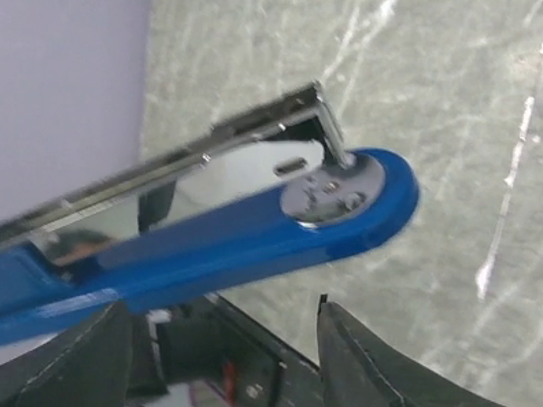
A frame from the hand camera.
Q: Depth to the point at 192,115, please. In centimetres, please.
A: Approximately 58.4 centimeters
Q: How far away from the viewer does the point at 281,298 sit, in centimetres?
A: Approximately 45.5 centimeters
Q: Which is at a greater distance from the camera, the point at 266,232 or the point at 4,136?
A: The point at 4,136
Q: Along the viewing direction, how far away is the point at 283,77, in centimetres?
A: Approximately 45.4 centimeters
Q: For the point at 355,184 and the point at 58,167, whose distance to the camera is larger?
A: The point at 58,167
Q: The point at 58,167 to the point at 4,136, how far, in centimetres?
A: Approximately 7.4 centimeters
Q: If I drew a straight line from the point at 266,232 to the point at 192,115, how long would it be, in centimetres?
A: Approximately 46.8 centimeters
